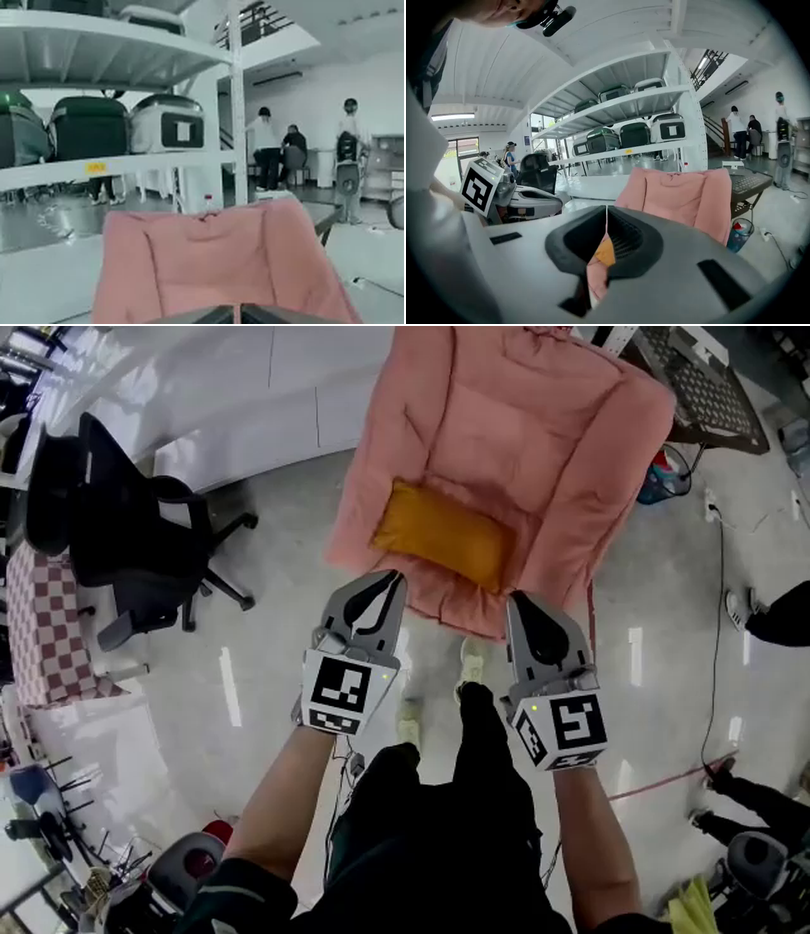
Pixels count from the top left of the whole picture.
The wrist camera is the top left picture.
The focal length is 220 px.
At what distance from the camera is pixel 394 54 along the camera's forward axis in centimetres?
292.4

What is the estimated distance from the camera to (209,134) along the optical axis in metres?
1.211

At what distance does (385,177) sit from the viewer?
10.078ft

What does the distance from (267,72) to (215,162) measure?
168.85 inches

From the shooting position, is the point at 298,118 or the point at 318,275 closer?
the point at 318,275

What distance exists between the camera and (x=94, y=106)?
81.4 cm

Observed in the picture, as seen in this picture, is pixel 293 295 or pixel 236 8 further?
pixel 236 8

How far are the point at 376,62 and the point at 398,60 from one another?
1.306 ft

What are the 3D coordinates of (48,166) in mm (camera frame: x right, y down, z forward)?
(-405, 4, 548)

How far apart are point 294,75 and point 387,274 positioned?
4029mm

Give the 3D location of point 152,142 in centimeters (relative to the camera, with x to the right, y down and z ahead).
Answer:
(-19.3, -7.7, 88.7)

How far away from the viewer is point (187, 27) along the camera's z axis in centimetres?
130.4

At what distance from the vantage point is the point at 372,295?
40.69 inches

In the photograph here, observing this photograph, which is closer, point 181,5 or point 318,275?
point 318,275

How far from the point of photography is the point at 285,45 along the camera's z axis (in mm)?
3382

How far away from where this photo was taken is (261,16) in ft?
12.944

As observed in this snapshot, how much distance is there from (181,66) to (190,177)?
2.187 ft
